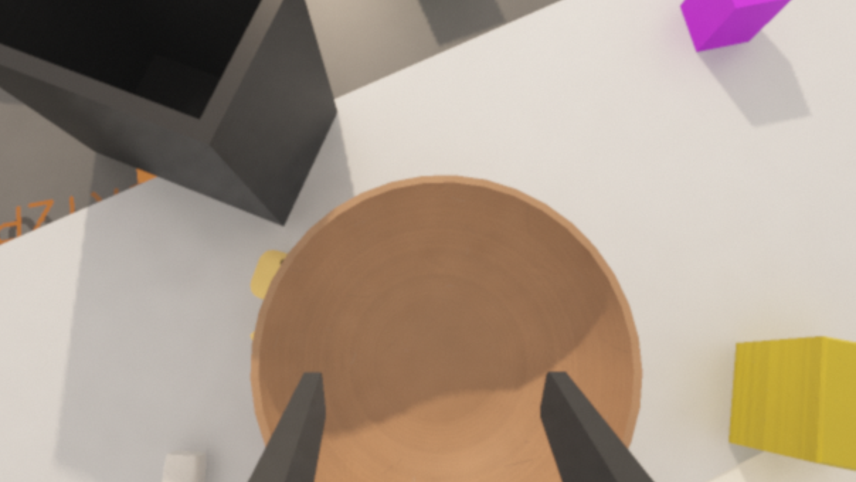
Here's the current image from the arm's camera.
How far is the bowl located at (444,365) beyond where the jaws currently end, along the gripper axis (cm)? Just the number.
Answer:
5.8
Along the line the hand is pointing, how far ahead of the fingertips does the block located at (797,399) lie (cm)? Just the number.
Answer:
2.3
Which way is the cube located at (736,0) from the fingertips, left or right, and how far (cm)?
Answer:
14.3 to the right
